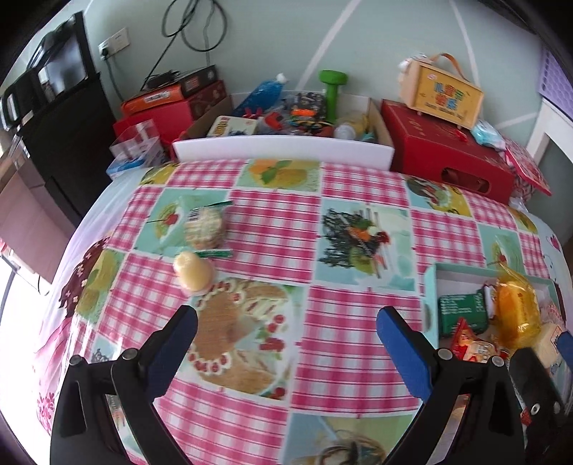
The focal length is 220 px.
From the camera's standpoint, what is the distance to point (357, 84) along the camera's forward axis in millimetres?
455

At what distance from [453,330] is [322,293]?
0.142 meters

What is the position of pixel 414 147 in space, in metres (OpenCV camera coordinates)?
(0.244, -0.186, 0.332)

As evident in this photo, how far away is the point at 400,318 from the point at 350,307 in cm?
11.8

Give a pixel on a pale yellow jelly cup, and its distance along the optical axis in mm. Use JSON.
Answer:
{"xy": [193, 273], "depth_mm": 207}

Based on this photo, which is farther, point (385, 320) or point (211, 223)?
point (211, 223)

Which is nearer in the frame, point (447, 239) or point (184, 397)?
point (184, 397)

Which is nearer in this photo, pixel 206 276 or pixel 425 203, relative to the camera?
pixel 206 276

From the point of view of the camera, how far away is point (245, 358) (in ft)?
0.599

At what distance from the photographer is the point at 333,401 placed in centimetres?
15.5

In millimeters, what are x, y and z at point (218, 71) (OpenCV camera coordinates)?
(-199, -520, 476)

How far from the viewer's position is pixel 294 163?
1.075ft

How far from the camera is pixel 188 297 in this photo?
21.9 centimetres

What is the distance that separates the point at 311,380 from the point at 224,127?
0.498 meters

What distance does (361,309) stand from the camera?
0.671ft

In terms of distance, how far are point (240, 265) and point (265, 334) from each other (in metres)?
0.083

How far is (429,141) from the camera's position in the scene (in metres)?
0.321

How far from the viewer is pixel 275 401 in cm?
15.9

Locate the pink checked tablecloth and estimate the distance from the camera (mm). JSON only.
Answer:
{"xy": [271, 228], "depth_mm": 265}

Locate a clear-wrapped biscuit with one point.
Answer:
(206, 228)
